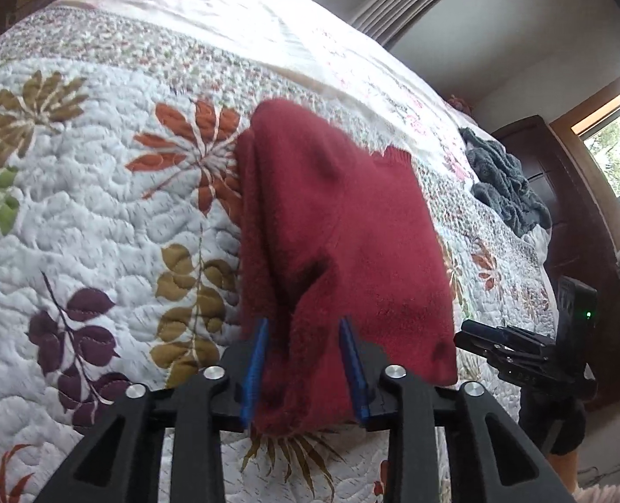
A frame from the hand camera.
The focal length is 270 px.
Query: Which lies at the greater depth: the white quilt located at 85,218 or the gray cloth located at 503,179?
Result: the gray cloth
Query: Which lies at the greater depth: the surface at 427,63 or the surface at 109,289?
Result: the surface at 427,63
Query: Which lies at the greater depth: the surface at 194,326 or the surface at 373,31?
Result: the surface at 373,31
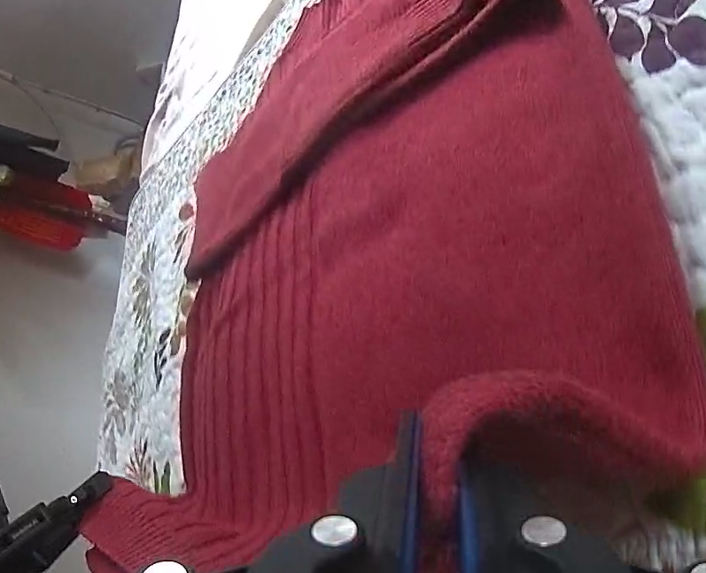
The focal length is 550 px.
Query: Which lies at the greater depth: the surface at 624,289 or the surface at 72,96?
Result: the surface at 72,96
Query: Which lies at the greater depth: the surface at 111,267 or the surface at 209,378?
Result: the surface at 111,267
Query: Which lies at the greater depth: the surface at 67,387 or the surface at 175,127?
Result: the surface at 67,387
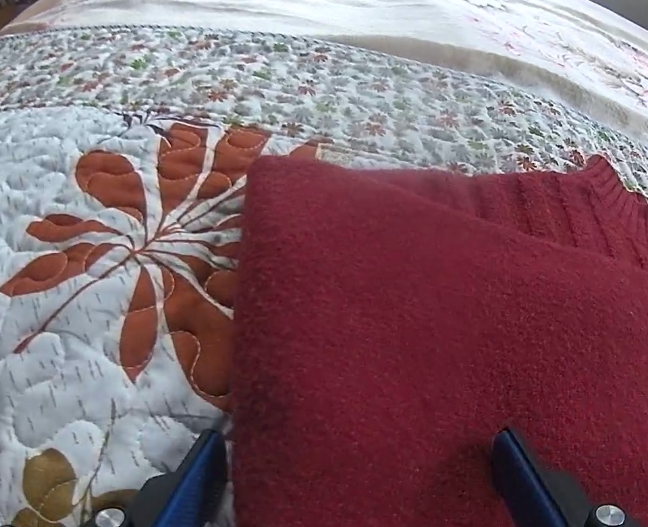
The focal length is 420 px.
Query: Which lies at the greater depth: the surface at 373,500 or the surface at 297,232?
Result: the surface at 297,232
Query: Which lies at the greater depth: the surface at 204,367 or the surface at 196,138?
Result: the surface at 196,138
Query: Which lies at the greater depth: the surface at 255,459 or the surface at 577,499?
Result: the surface at 255,459
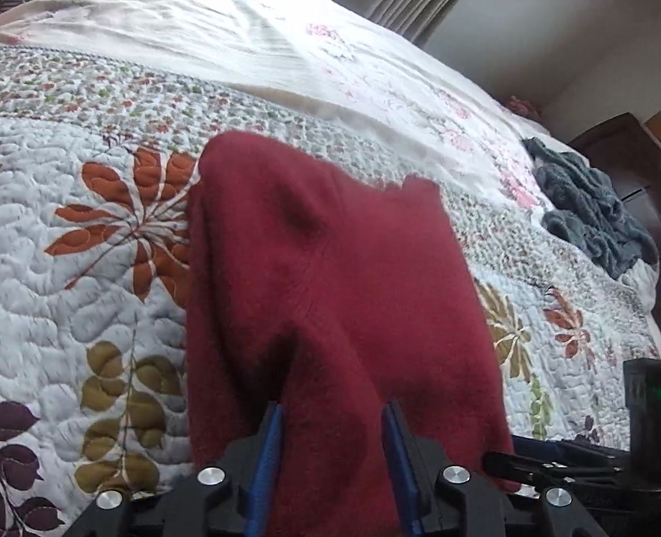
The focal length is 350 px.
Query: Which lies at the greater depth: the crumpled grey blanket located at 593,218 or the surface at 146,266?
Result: the crumpled grey blanket located at 593,218
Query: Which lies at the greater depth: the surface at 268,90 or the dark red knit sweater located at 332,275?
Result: the surface at 268,90
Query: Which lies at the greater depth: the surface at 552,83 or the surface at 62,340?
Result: the surface at 552,83
